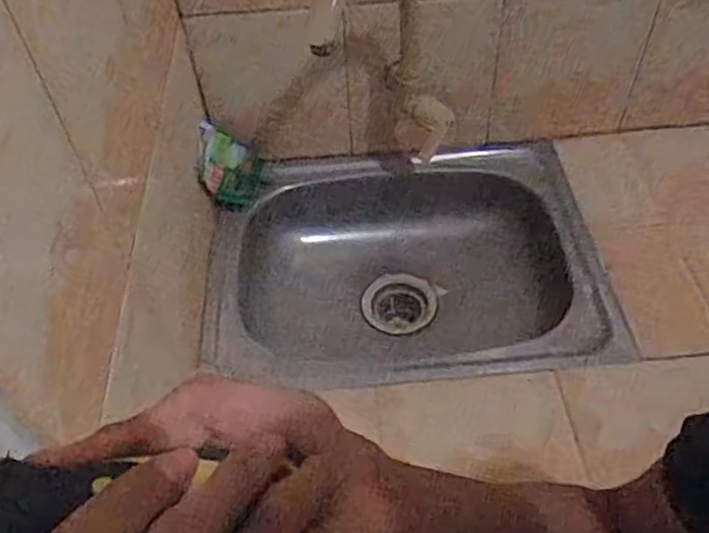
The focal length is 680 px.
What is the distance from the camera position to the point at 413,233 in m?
1.00

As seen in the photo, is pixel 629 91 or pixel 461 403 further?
pixel 629 91

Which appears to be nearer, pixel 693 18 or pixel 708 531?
pixel 708 531

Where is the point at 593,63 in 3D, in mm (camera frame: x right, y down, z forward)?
(314, -266, 891)

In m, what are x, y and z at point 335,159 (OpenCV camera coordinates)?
(-0.028, -0.158, 1.001)

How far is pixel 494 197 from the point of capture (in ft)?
3.22

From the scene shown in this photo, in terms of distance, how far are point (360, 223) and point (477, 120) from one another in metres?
0.23

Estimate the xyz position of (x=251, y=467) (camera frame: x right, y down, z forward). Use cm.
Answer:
(-3.2, 6.2, 20.9)

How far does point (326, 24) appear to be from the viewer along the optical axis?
0.83 meters

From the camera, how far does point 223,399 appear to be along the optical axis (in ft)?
0.81

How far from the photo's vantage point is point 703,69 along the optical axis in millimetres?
908

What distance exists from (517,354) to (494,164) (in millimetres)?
323

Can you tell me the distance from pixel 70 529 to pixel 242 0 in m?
0.74

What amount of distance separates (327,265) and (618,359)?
429 mm

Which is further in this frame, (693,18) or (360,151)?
(360,151)

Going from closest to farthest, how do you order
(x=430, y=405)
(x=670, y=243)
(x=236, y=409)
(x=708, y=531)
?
(x=236, y=409) < (x=708, y=531) < (x=430, y=405) < (x=670, y=243)

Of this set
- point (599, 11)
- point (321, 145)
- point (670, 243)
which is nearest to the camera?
point (599, 11)

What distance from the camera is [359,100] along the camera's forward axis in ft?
3.08

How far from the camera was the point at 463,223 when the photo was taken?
988mm

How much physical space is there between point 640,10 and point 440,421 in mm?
542

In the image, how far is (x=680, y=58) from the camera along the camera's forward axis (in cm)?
88.6

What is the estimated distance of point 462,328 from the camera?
3.130ft

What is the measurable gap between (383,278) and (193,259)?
285 mm
